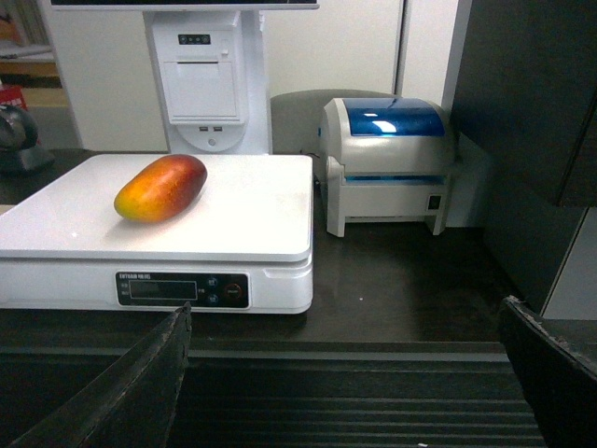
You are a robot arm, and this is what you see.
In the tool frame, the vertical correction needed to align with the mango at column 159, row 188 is 3.3 inches down.
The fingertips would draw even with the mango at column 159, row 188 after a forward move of 10.9 inches.
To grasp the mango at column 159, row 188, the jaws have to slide left.
